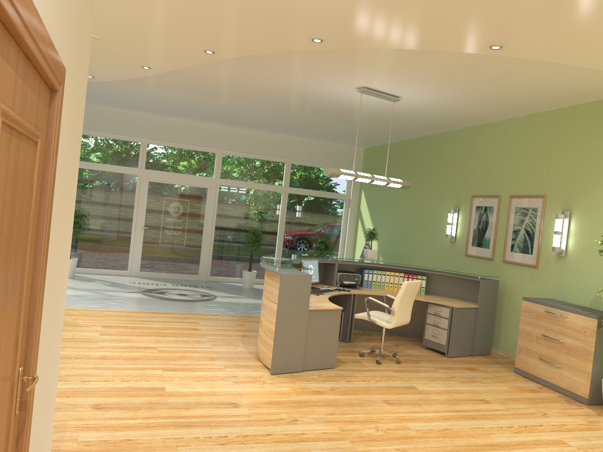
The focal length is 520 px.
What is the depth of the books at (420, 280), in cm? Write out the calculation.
Edge pixels: (420, 275), (418, 294)
Physical size: about 29.8 cm
Apparent size = sqrt((420 - 418)^2 + (294 - 275)^2) = 19 px
Distance from the camera = focal length * physical size / apparent size = 520 * 29.8 / 19 = 815.6 cm
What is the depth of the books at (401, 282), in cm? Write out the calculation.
Edge pixels: (401, 272), (399, 291)
Physical size: about 29.1 cm
Apparent size = sqrt((401 - 399)^2 + (291 - 272)^2) = 19 px
Distance from the camera = focal length * physical size / apparent size = 520 * 29.1 / 19 = 796.4 cm
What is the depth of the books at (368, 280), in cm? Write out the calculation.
Edge pixels: (369, 269), (367, 288)
Physical size: about 29.3 cm
Apparent size = sqrt((369 - 367)^2 + (288 - 269)^2) = 19 px
Distance from the camera = focal length * physical size / apparent size = 520 * 29.3 / 19 = 801.9 cm
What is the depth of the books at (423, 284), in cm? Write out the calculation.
Edge pixels: (424, 275), (422, 295)
Physical size: about 29.8 cm
Apparent size = sqrt((424 - 422)^2 + (295 - 275)^2) = 20 px
Distance from the camera = focal length * physical size / apparent size = 520 * 29.8 / 20 = 774.8 cm
